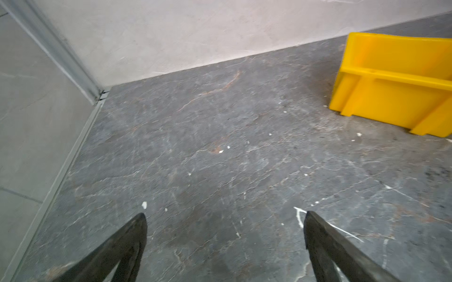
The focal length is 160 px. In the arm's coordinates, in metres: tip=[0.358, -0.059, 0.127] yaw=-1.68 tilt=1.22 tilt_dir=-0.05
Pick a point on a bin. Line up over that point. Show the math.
Bin: at (391, 93)
Going straight down, the gripper lands at: (238, 257)
Error right in the picture ≈ 0.226 m
Error up in the picture ≈ 0.159 m
Picture right, in the arm's axes = (cos(yaw), sin(yaw)) = (cos(-1.68), sin(-1.68)) = (-0.109, -0.994)
Picture up, in the arm's axes = (-sin(yaw), cos(yaw)) = (0.994, -0.109)
Move = error right × picture right + error up × picture up = 0.226 × (-0.109, -0.994) + 0.159 × (0.994, -0.109) = (0.133, -0.242) m
Target = tip + move = (0.358, -0.059) + (0.133, -0.242) = (0.491, -0.301) m
Distance to move = √(0.133² + (-0.242)²) = 0.276 m
Lined up already (within 0.02 m)? 0.276 ≥ 0.02, so no
